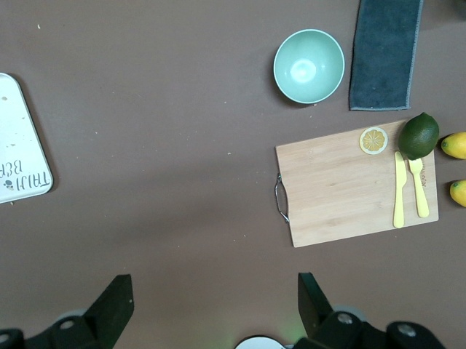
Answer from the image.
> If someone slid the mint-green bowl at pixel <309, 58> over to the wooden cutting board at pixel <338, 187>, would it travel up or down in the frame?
Down
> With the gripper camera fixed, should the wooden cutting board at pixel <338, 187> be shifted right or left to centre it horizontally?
Left
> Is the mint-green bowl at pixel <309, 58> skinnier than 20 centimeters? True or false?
True
